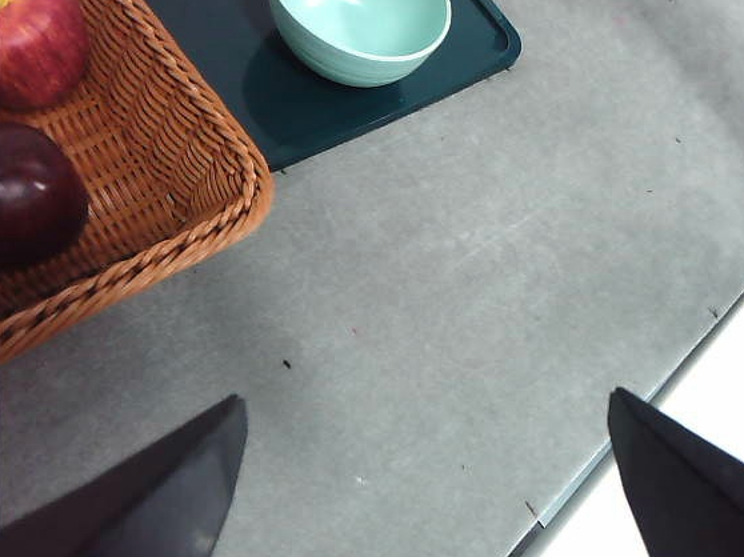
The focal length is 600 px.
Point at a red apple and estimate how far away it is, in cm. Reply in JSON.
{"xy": [39, 189], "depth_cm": 25.6}
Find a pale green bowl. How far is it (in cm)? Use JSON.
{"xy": [362, 9], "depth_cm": 44.7}
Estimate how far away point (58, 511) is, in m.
0.080
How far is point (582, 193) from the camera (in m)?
0.463
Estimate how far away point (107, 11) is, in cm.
32.0
